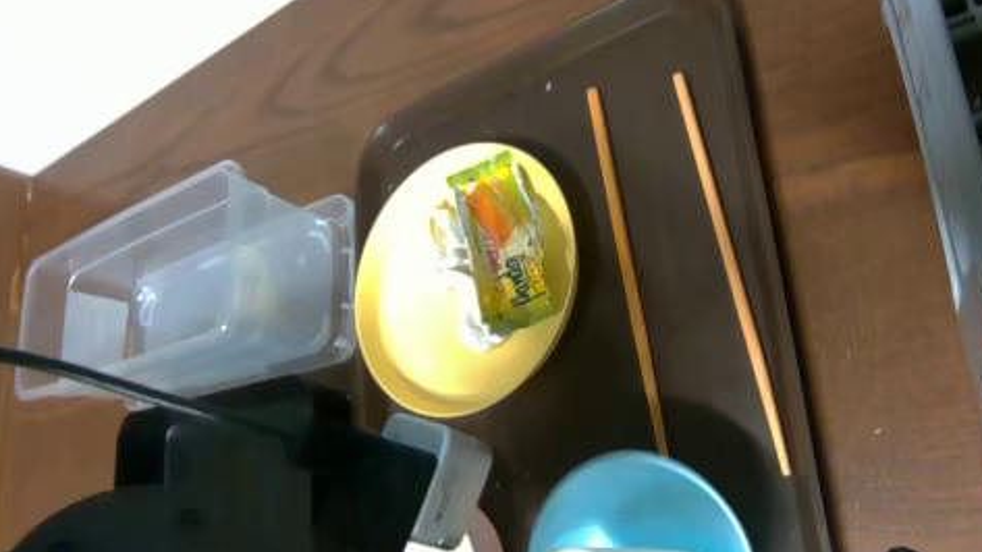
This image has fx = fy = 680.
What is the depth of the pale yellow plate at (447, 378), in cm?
45.9
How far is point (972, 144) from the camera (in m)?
0.225
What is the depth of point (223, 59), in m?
0.689
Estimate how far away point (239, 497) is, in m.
0.185
